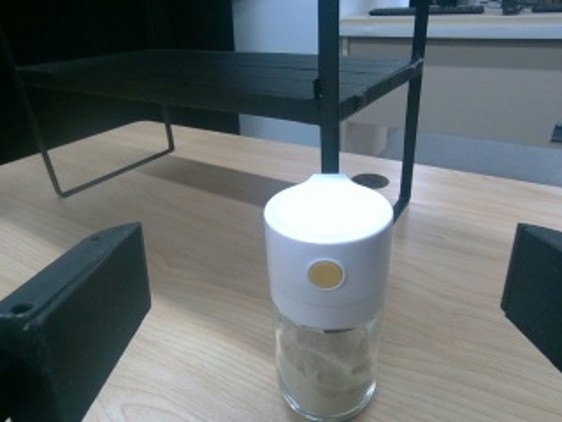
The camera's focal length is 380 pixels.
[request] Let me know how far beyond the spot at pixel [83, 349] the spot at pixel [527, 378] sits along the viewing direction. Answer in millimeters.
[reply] 189
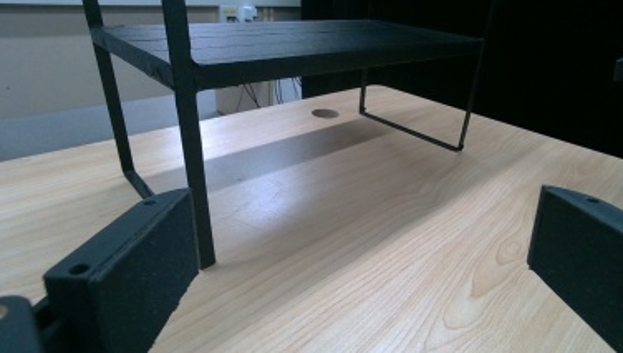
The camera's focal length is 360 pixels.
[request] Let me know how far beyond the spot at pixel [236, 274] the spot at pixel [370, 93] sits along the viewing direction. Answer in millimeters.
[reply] 626
